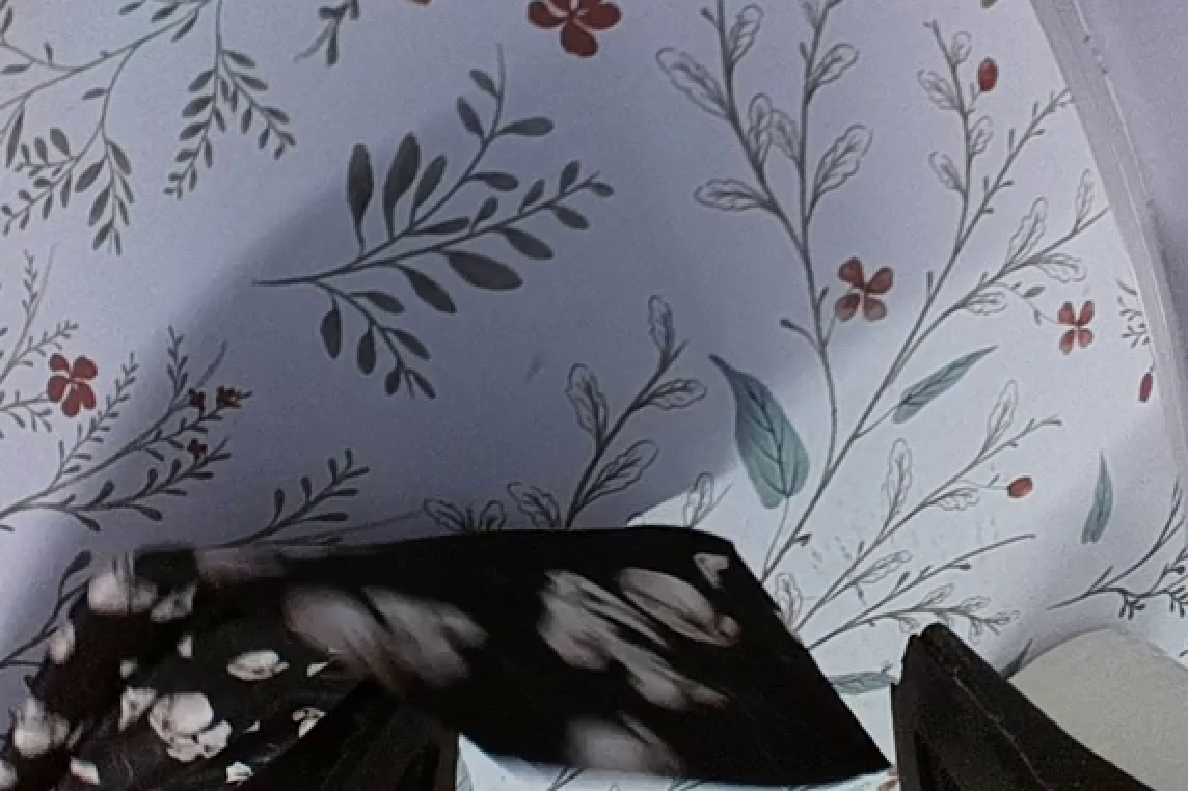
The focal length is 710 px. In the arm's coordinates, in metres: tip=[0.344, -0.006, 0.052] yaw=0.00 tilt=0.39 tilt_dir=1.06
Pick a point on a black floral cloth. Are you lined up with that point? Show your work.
Black floral cloth: at (252, 679)
Going straight down, the gripper lands at: (636, 558)
Error right in the picture ~ -0.086 m
Error up in the picture ~ -0.029 m
Picture right, in the arm's axes = (cos(yaw), sin(yaw)) = (cos(0.00), sin(0.00)) = (1.000, 0.000)
Picture up, in the arm's axes = (-sin(yaw), cos(yaw)) = (0.000, 1.000)
Move = error right * picture right + error up * picture up = -0.086 * (1.000, 0.000) + (-0.029) * (0.000, 1.000) = (-0.086, -0.029) m
New position = tip + move = (0.344, -0.006) + (-0.086, -0.029) = (0.258, -0.035) m
Length of the move = sqrt((-0.086)**2 + (-0.029)**2) = 0.091 m
Lined up (within 0.02 m)? 0.091 >= 0.02, so no
